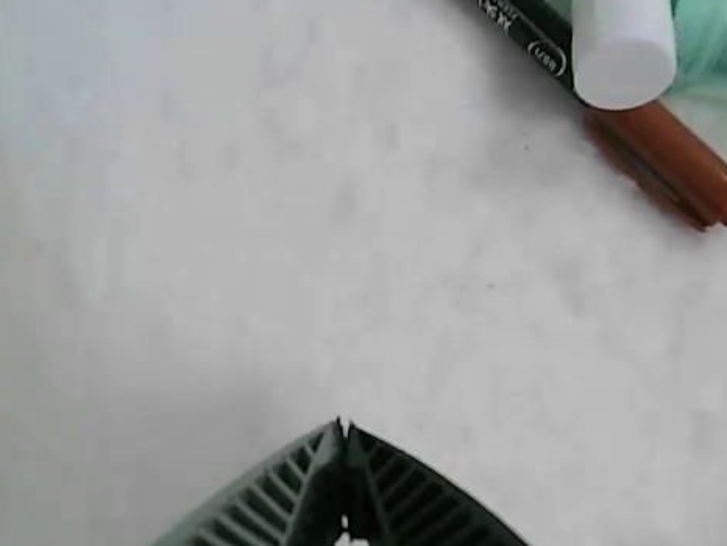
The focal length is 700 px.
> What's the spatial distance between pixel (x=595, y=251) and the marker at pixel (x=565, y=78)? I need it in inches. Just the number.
1.7
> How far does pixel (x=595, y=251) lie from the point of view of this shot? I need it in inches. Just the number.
6.3
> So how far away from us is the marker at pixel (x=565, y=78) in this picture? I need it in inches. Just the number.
6.8
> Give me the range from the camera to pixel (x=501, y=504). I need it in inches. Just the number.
6.0
